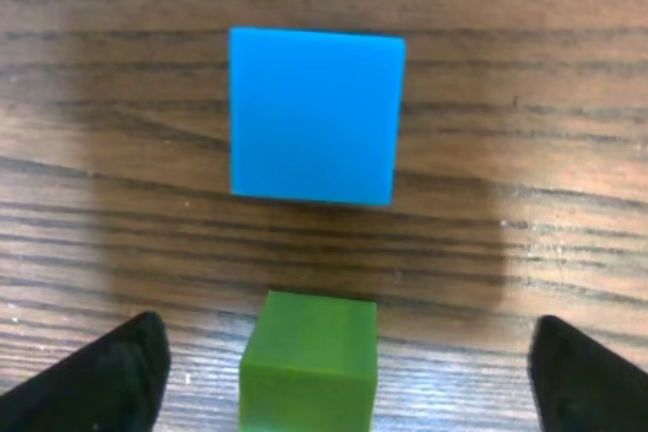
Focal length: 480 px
The camera is separated from the blue cube near 316,80 by 2.9 in.
The blue cube near 316,80 measures 1.0 in across.
The range from the camera to the green cube near 308,376 is 3.5 in.
